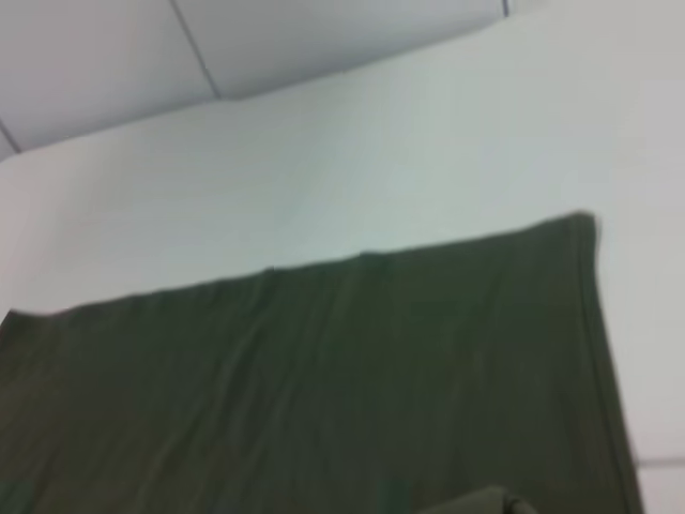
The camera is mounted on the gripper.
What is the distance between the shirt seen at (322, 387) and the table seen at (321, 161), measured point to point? Approximately 313 millimeters.
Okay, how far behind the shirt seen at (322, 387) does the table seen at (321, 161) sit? Approximately 250 millimeters.
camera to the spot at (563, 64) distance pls Approximately 666 millimeters.
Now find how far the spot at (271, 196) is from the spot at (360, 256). Approximately 168 millimeters.
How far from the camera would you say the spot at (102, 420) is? Approximately 471 millimeters.
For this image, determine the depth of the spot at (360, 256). Approximately 525 millimeters.
